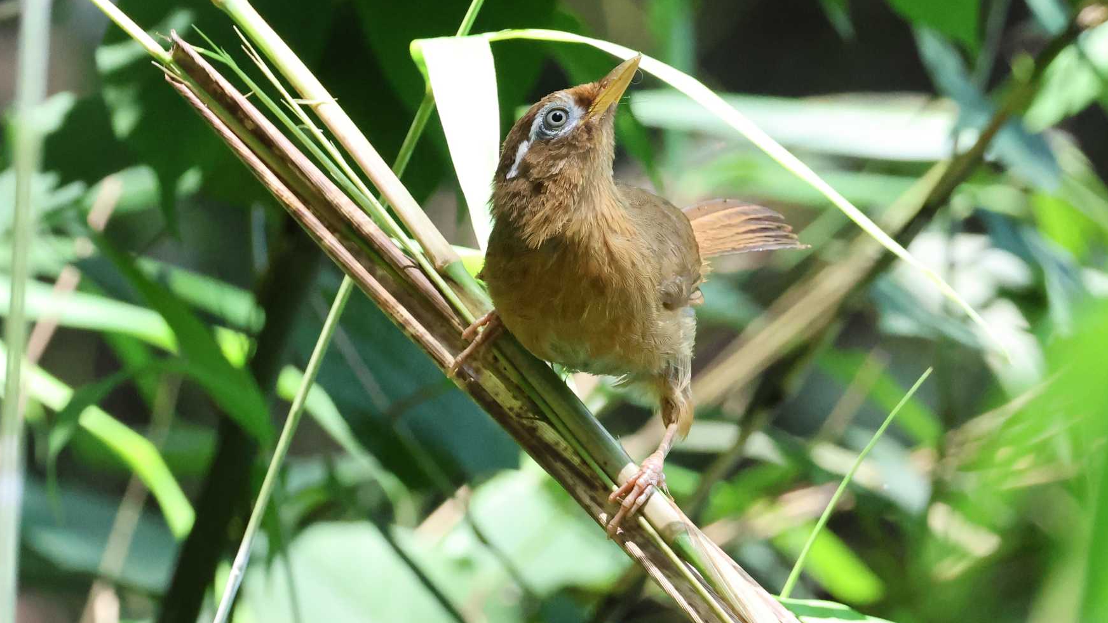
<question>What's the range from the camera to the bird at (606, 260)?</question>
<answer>657 millimetres.</answer>
